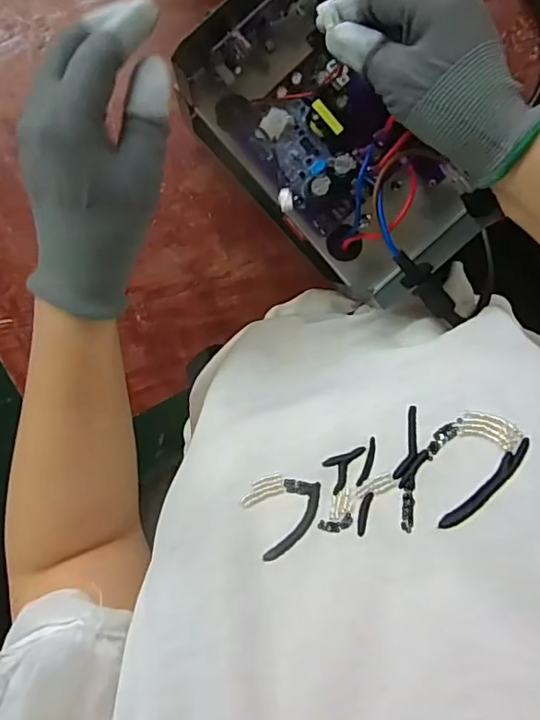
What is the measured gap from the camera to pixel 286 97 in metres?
0.36

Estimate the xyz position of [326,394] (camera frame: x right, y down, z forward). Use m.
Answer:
(0.028, 0.016, 0.277)

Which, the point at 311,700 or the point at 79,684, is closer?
the point at 311,700

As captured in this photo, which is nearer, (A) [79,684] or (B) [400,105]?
(A) [79,684]

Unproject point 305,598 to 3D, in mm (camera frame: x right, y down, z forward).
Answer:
(13, 90, 215)

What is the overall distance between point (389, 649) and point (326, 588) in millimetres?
30

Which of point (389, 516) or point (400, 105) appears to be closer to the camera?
point (389, 516)

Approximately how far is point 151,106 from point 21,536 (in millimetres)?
260

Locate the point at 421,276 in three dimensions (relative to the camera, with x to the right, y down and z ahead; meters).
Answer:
(0.095, -0.054, 0.343)

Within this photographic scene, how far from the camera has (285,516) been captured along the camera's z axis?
0.24 metres

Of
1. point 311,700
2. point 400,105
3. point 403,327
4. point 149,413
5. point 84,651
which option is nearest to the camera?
point 311,700

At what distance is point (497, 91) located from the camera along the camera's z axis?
0.28 m

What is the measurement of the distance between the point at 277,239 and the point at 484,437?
362 mm

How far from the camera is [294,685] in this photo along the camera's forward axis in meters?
0.20

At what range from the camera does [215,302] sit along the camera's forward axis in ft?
1.76

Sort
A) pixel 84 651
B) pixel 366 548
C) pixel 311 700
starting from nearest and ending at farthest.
pixel 311 700 → pixel 366 548 → pixel 84 651

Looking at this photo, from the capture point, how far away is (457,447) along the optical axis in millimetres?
225

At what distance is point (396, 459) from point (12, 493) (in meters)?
0.23

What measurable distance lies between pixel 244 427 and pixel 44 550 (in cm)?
16.1

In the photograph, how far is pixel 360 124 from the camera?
370 mm

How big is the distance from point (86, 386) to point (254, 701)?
179 mm

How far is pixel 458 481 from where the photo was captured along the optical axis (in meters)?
0.22

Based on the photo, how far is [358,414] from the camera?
25.5 centimetres
